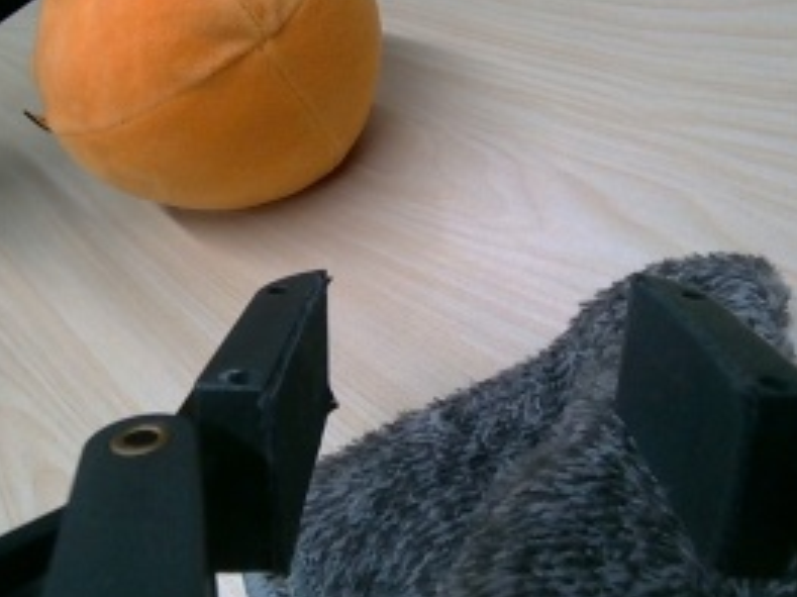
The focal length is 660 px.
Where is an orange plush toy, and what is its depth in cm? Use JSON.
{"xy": [210, 50], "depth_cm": 20.0}
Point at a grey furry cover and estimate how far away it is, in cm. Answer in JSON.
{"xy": [489, 525], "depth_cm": 11.3}
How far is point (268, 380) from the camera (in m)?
0.07
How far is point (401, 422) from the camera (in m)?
0.16
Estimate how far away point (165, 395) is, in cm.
22.2
